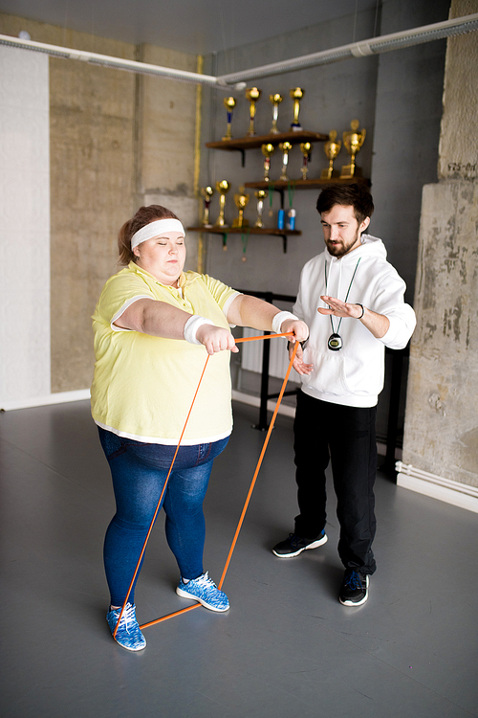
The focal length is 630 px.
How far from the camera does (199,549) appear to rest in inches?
96.7

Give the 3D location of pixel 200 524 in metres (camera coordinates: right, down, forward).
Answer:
(-0.15, 0.63, 2.39)

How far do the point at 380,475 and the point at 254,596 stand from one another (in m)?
1.76

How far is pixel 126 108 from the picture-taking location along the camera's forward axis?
18.5ft

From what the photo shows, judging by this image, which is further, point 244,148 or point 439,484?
point 244,148

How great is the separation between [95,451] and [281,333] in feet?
8.45

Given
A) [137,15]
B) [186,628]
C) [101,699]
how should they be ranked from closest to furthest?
[101,699]
[186,628]
[137,15]

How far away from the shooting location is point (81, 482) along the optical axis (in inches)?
147

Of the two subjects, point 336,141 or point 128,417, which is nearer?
point 128,417

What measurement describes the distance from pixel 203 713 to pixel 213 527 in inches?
52.4

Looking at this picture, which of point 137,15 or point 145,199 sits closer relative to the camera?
point 137,15

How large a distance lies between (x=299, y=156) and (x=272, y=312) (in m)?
3.42

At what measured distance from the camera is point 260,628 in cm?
237

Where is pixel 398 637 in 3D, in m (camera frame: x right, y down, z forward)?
(0.60, 1.04, 2.36)

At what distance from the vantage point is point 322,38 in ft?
16.0

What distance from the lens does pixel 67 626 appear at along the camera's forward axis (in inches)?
92.4

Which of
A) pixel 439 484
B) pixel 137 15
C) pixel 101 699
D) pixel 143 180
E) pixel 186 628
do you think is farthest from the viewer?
pixel 143 180

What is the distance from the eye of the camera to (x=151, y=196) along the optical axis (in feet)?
19.3

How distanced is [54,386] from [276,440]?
218 centimetres

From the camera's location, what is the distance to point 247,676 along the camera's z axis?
2.09 m

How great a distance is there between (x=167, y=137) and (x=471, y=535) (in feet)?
14.5

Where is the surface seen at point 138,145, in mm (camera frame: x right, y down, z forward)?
(-925, -1951, 5750)

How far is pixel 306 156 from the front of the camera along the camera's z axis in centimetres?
502
